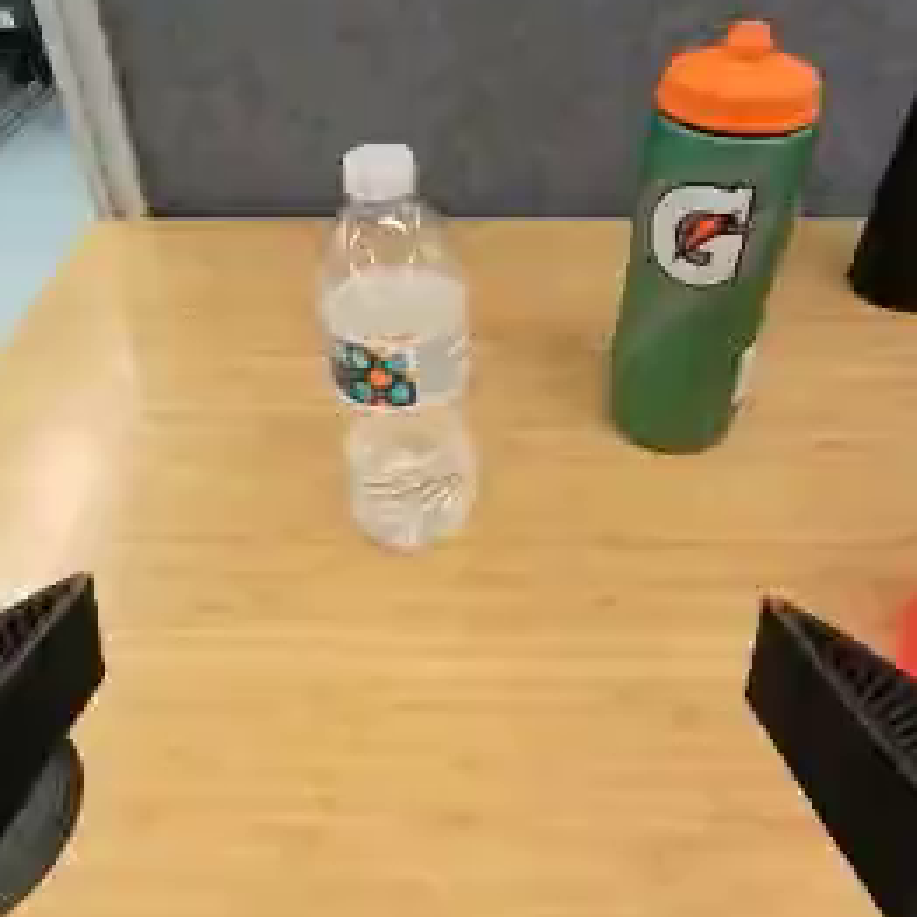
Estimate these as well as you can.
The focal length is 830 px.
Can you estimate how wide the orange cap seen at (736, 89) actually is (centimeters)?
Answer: 6.6 centimeters
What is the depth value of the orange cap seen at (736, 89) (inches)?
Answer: 13.8 inches
